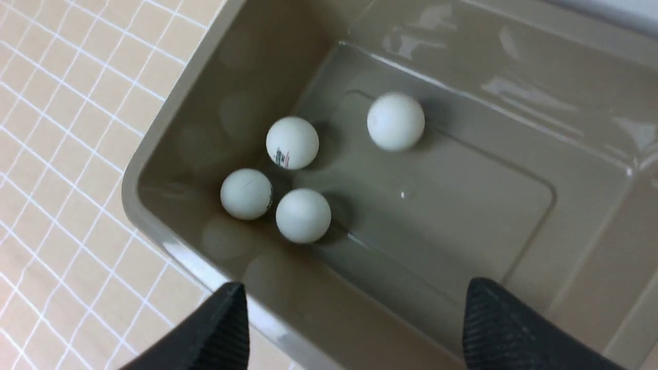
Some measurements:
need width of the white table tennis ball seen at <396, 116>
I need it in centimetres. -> 3.9 centimetres
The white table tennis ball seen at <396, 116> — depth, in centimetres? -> 31.0 centimetres
